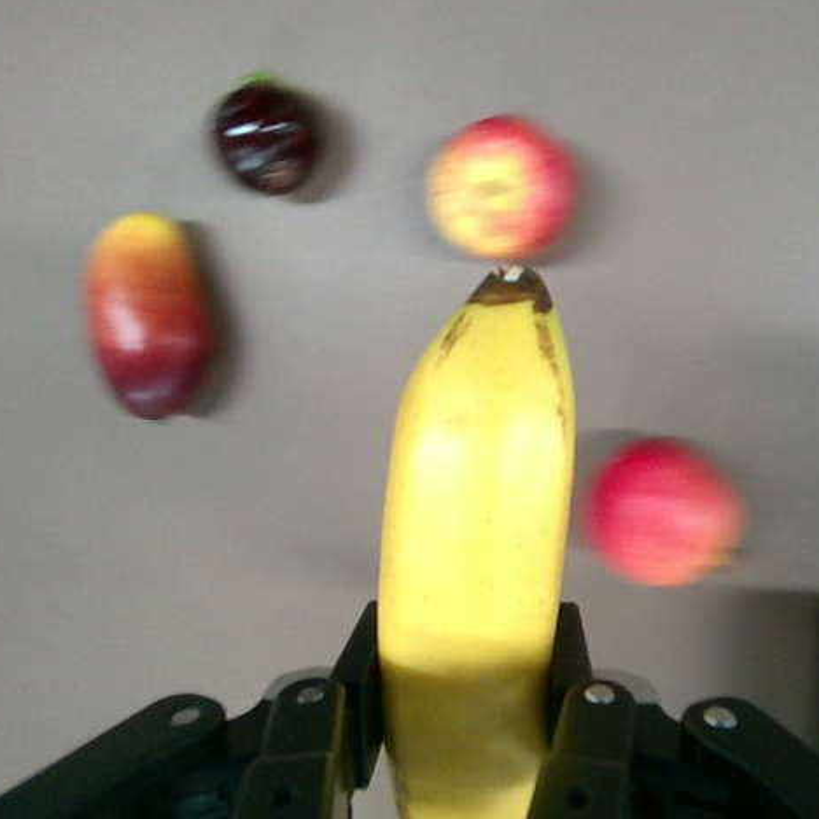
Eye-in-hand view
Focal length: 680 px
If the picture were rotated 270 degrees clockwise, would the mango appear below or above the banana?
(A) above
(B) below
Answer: B
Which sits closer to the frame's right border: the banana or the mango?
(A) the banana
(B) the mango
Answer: A
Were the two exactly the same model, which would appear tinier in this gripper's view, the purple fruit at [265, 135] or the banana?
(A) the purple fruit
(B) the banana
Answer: A
